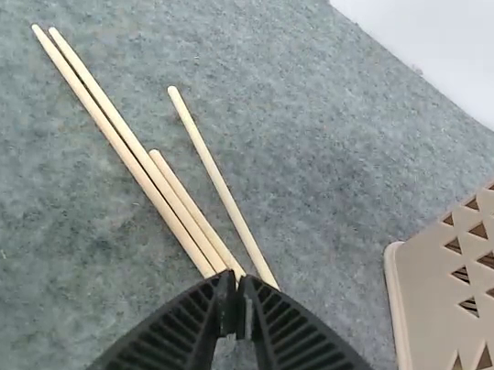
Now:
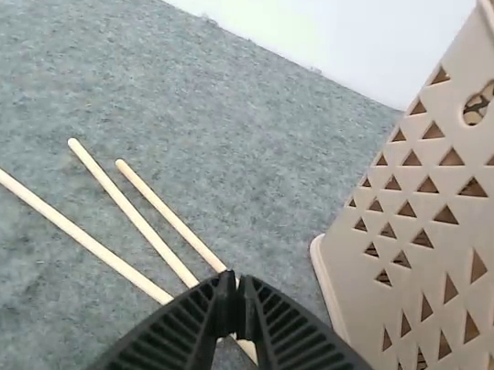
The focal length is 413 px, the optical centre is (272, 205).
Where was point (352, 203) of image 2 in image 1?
[447, 220]
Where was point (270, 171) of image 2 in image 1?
[357, 165]
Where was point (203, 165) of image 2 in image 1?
[295, 143]
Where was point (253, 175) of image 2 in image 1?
[340, 165]
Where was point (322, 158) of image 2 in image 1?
[408, 163]
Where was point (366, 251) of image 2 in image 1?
[453, 273]
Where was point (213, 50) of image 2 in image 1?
[320, 27]
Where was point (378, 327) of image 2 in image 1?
[449, 352]
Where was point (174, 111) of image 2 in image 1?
[275, 82]
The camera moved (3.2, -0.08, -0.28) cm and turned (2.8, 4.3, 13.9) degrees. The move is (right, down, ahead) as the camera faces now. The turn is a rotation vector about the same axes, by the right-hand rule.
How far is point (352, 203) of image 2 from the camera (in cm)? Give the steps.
Same point in image 1: (447, 220)
Lens distortion: small
With the camera's turn undone = (447, 220) rotated by (-2.8, -4.3, -13.9) degrees = (413, 202)
Parallax in x = 413 - 352 = 61 px
Pixels from centre = 413 - 272 = 141 px
Depth = (focal length · move right - pixels from centre · move ahead) / parallax = (413 · 3.2 - 141 · (-0.28)) / 61 = (1321.6 - (-39.48)) / 61 = 1361.08 / 61 = 22.3 cm
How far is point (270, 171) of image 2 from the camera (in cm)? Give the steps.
Same point in image 1: (357, 165)
Lens distortion: small
With the camera's turn undone = (357, 165) rotated by (-2.8, -4.3, -13.9) degrees = (316, 170)
Parallax in x = 316 - 270 = 46 px
Pixels from centre = 316 - 272 = 44 px
Depth = (focal length · move right - pixels from centre · move ahead) / parallax = (413 · 3.2 - 44 · (-0.28)) / 46 = (1321.6 - (-12.32)) / 46 = 1333.92 / 46 = 29.0 cm
